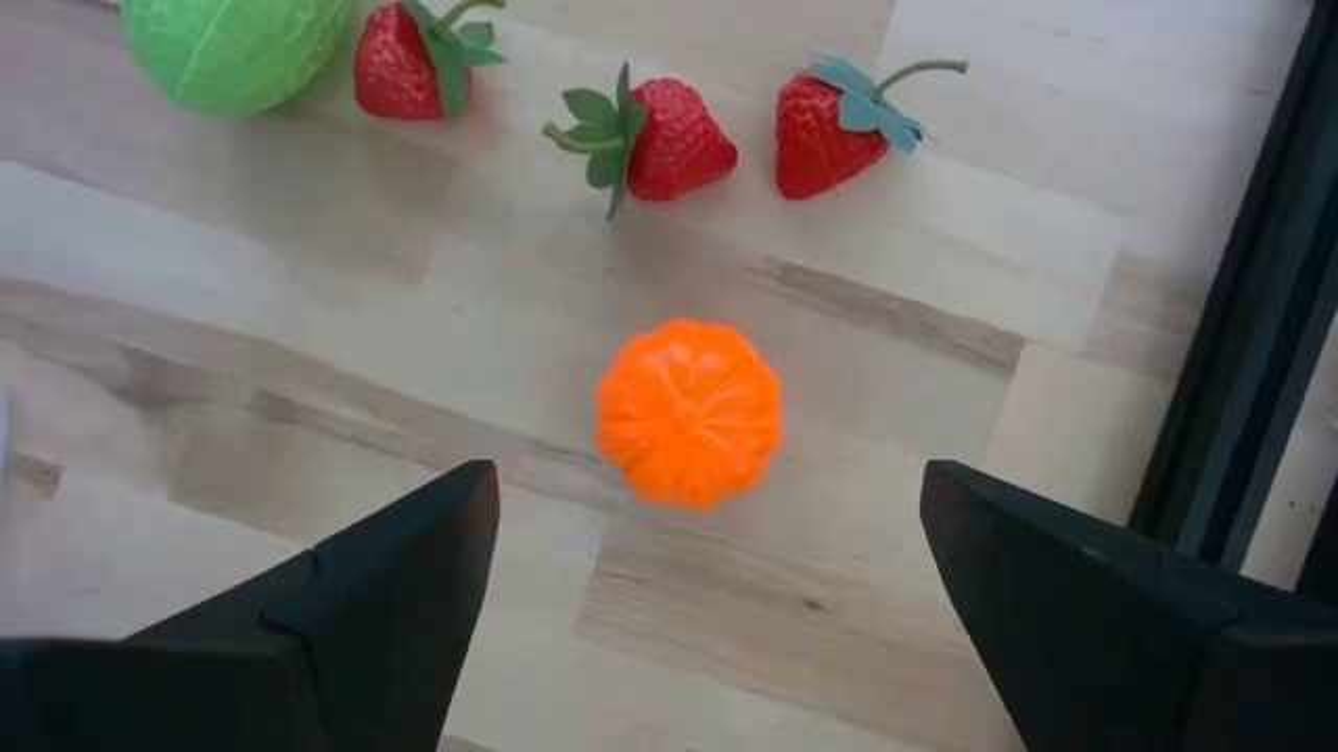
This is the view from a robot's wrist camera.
Tell me if the orange pumpkin @ <690, 387> would slide into a 2 cm opening without touching the sides. True or false?
=> false
camera to the green ball @ <231, 53> distance pls
=> 17.1 cm
From the thin stem @ <923, 65>, how far is the orange pumpkin @ <690, 387>?
=> 12.3 cm
